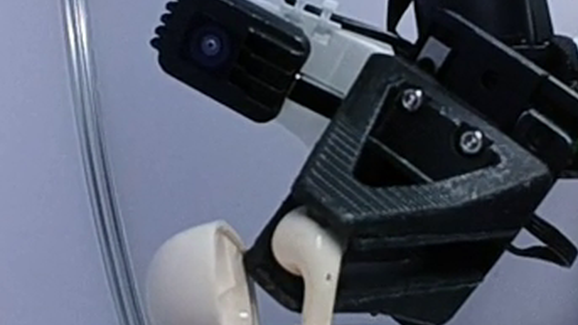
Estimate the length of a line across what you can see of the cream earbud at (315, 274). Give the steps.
Real size ≈ 2.2 cm
Edge pixels: (291, 211), (331, 313)
Size in the image = √((331 − 291)² + (313 − 211)²) = 110 px
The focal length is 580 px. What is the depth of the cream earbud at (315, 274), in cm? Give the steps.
Depth = focal length × real size / size in the image = 580 × 2.2 / 110 = 11.6 cm
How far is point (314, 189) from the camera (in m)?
0.11
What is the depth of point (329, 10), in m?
0.22
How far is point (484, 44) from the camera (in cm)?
18.0
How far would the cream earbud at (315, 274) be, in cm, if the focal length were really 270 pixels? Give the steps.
Depth = focal length × real size / size in the image = 270 × 2.2 / 110 = 5.4 cm
